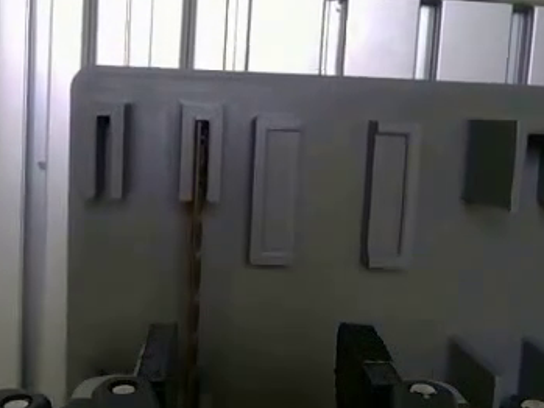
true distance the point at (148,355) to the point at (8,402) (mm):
34
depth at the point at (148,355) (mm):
130
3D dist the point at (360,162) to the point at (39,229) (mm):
134
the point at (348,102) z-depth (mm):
247
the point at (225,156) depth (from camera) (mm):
242
